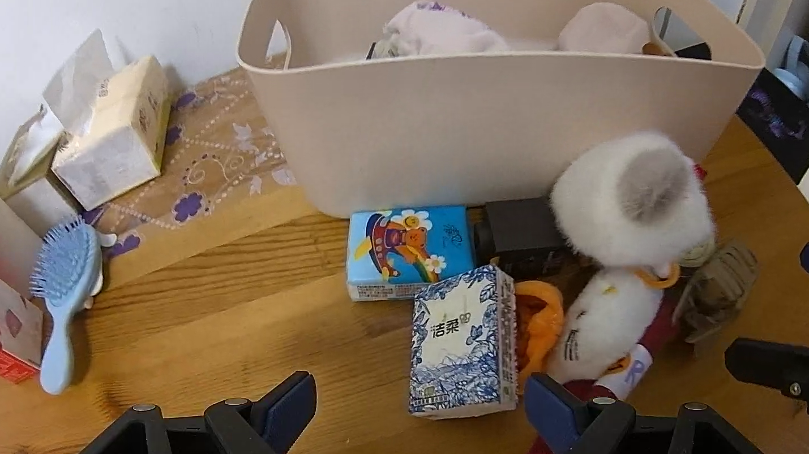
Let's figure out how wide the blue-and-white tissue pack is.
(A) 26.8 centimetres
(B) 8.5 centimetres
(C) 4.8 centimetres
(D) 15.1 centimetres
C
How far is the blue-and-white tissue pack from me, looking through this camera?
(A) 30.5 centimetres
(B) 18.4 centimetres
B
